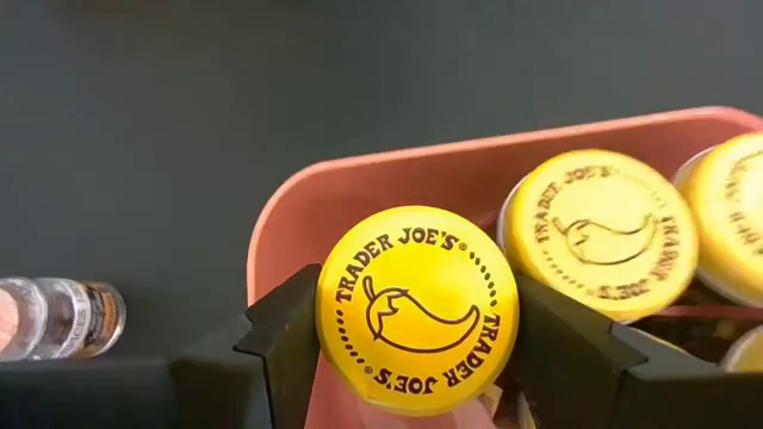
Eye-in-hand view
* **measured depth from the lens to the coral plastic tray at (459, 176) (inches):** 6.2
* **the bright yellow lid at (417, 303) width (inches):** 1.8
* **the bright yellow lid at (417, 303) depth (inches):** 3.4
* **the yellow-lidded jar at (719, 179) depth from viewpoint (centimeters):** 10.6
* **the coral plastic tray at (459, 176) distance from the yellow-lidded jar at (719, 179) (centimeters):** 8.1
